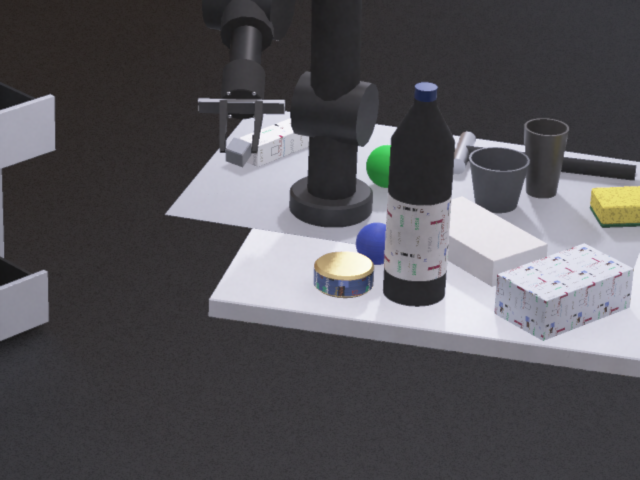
What's the z-distance of the surface at <358, 286> from the camera? I need it in feet. Leave out the unit.
Answer:
10.3
Estimate the camera's range to the bottle at <419, 204>. I need it in feet. Leave out the unit.
Answer:
10.1
Estimate how far from the lens the cup at <498, 177> is. I need it in feet. Leave out the unit.
Answer:
11.1
What's the camera's distance to the cube at <238, 152>? I need it in feet. Leave out the unit.
Answer:
9.8
From this vantage point, how far off is the can at <343, 274>? I need it in feet. Leave out the unit.
Answer:
10.3
Need depth of the surface at <494, 312> from the camera. I need it in feet. Leave out the unit.
Answer:
10.3
